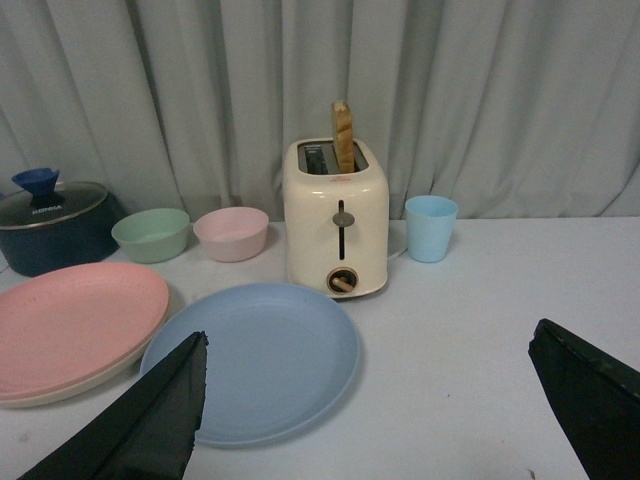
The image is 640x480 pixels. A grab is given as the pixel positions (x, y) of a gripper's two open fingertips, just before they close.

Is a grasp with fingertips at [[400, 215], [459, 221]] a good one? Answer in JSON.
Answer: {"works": true}

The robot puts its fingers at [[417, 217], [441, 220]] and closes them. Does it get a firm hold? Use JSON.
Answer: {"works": false, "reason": "too_narrow"}

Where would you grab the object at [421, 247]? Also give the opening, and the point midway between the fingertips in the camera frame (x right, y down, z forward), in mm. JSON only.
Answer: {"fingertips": [[398, 218], [460, 226]], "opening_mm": 90, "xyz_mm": [160, -33, 589]}

